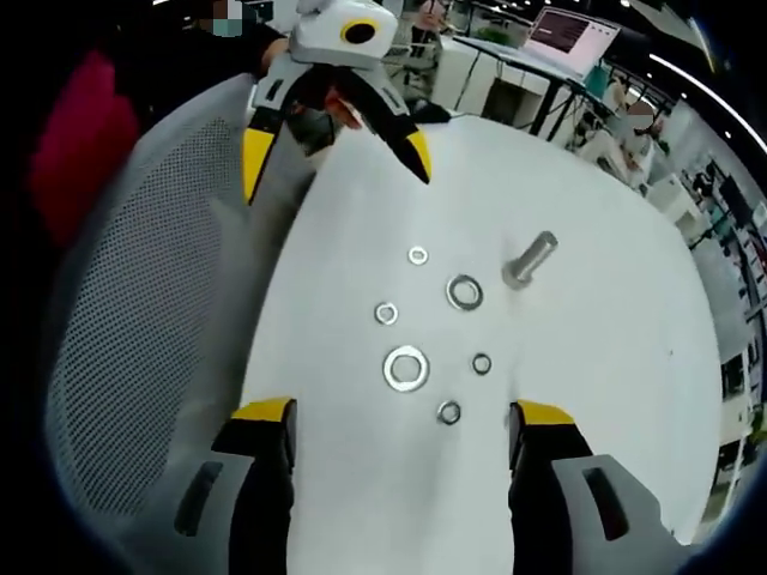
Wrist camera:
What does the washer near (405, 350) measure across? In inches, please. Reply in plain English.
The breadth of the washer near (405, 350) is about 1.4 in.
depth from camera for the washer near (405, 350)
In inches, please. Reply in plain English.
In camera coordinates, the washer near (405, 350) has a depth of 7.8 in.
